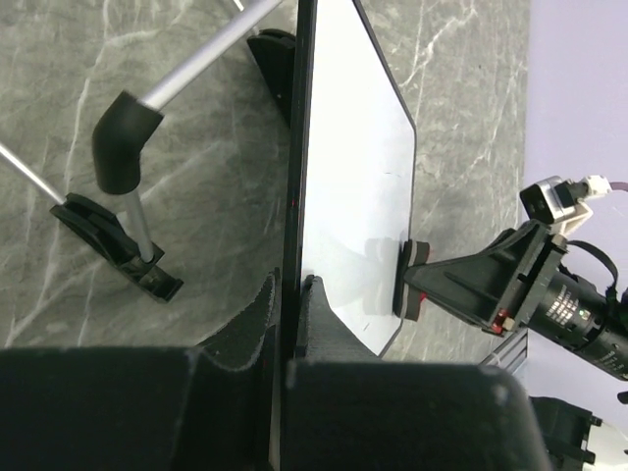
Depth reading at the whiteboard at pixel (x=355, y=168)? About 19.4 centimetres.
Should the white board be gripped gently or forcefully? Gently
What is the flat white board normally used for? It is normally used for writing or drawing on with erasable markers.
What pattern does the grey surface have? It has a marble-like pattern with pale veins running through it.
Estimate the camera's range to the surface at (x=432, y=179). About 44.9 centimetres.
